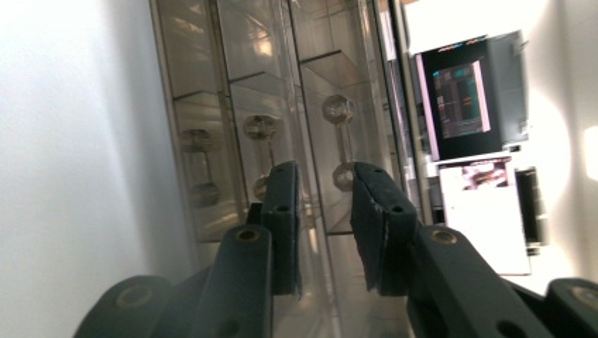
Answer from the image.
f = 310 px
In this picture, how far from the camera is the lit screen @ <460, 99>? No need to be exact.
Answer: 1709 mm
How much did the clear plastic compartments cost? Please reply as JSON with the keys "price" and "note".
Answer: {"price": null, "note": "The price can't be told from the photo."}
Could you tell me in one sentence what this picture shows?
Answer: A black two-fingered gripper reaches toward a row of clear plastic compartments with dumbbell-shaped details, with lit screens off to the right.
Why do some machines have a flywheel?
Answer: A flywheel stores rotational energy and helps keep the machine's speed steady.
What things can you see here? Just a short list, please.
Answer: Black gripper fingers, clear plastic compartments, lit screens
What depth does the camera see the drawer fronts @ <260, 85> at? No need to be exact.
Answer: 132 mm
